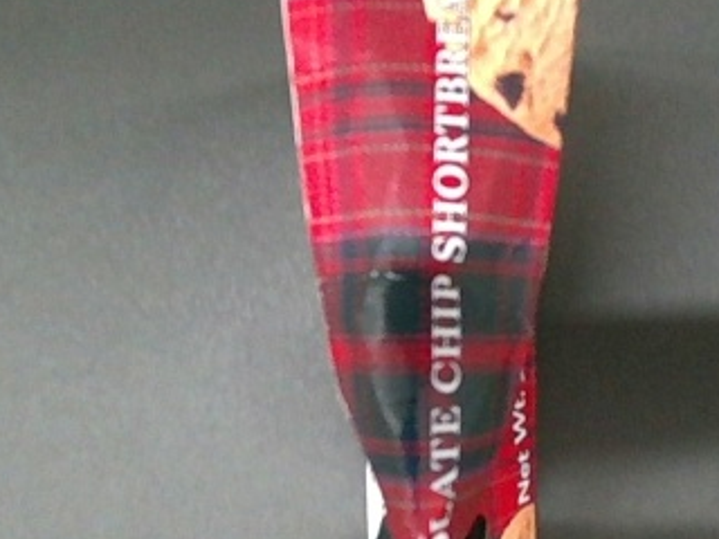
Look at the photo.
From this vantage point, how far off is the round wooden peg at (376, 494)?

I don't see the round wooden peg anywhere in the frame.

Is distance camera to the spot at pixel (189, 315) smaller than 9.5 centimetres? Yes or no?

No

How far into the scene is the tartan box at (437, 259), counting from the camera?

10.5 centimetres

